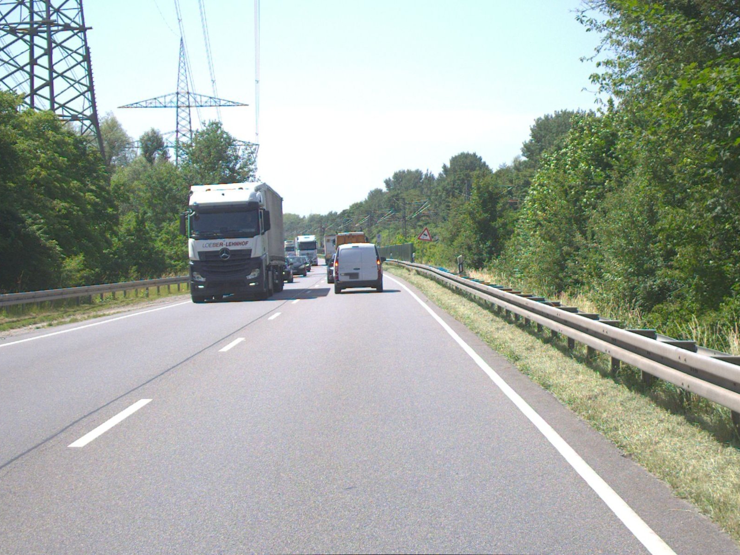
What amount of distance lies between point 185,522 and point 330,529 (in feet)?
2.75

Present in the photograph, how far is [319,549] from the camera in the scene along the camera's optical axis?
8.06 metres

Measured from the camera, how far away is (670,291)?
1194 inches

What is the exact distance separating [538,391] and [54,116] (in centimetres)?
6150

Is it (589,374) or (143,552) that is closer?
(143,552)

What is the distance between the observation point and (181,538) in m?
8.42

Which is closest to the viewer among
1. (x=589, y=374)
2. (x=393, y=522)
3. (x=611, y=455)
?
(x=393, y=522)

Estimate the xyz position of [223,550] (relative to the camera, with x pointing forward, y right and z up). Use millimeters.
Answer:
(8113, -749, -1385)

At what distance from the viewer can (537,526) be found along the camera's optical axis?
8.81 meters

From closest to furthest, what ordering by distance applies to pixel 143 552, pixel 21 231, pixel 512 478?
pixel 143 552
pixel 512 478
pixel 21 231

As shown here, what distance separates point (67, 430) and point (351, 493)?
4.16 metres

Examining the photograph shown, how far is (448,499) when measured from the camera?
31.8 ft

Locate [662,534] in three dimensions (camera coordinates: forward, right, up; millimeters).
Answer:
(8526, 1576, -1374)

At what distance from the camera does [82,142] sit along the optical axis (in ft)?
258

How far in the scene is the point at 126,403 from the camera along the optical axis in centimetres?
1560

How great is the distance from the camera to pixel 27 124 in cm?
6619

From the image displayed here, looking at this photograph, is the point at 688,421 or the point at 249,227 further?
the point at 249,227

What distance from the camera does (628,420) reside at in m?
13.7

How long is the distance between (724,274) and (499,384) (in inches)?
347

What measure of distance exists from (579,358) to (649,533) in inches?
472

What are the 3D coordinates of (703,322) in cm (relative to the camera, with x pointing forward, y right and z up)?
(2554, 539, -72)

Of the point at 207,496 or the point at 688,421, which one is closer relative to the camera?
the point at 207,496

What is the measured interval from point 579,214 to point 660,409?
88.7ft
